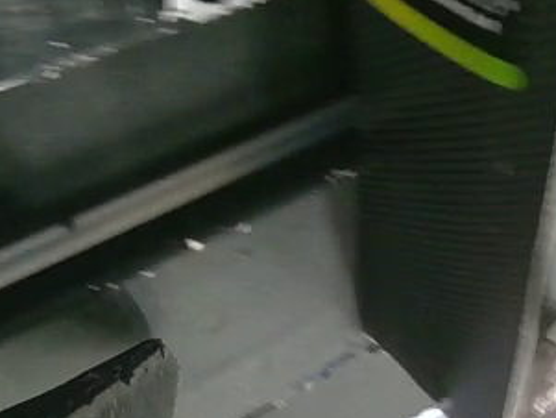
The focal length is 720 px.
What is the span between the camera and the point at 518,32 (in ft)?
0.34

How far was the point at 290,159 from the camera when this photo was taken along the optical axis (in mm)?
157

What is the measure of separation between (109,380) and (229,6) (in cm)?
6.5

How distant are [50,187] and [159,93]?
25mm

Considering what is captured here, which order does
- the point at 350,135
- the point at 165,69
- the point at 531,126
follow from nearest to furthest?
1. the point at 531,126
2. the point at 165,69
3. the point at 350,135

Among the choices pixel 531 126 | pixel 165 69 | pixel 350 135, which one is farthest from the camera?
pixel 350 135

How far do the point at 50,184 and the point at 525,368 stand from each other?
3.79 inches

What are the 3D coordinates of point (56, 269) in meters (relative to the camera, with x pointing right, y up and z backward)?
(-0.041, -0.012, -0.144)

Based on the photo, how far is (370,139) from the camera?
15.4 cm

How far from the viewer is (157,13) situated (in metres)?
0.12

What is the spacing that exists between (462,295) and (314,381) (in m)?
0.06

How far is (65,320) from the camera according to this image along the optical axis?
0.14 meters

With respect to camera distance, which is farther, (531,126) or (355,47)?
(355,47)

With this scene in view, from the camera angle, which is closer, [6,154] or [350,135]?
[6,154]

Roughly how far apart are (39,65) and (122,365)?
52mm

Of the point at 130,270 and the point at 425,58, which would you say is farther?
the point at 130,270

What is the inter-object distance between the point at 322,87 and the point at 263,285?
46 mm

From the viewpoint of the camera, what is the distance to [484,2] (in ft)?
0.36

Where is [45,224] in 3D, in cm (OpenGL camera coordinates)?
(-4.1, -0.3, -13.7)

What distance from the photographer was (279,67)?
5.62 inches

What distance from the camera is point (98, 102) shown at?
5.04 inches

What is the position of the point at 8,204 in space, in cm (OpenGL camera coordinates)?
(-4.5, 0.0, -13.1)

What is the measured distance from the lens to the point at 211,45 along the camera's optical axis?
132mm
